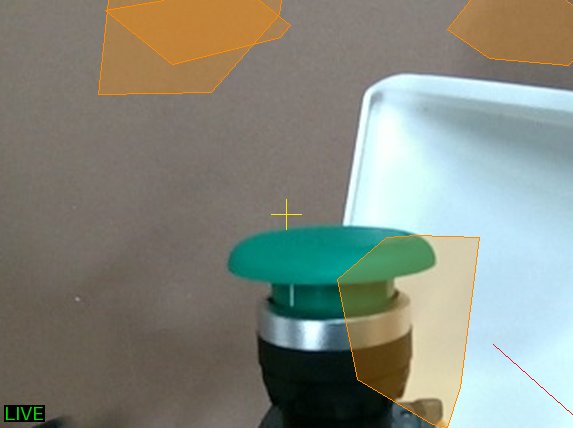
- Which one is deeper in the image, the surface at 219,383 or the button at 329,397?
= surface at 219,383
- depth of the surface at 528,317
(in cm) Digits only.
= 20.7
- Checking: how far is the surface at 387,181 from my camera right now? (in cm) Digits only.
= 20.6
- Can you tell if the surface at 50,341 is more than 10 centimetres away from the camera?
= Yes
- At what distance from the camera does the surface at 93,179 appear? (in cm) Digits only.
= 31.3
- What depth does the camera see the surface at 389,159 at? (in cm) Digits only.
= 20.5
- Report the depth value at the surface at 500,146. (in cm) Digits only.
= 19.6
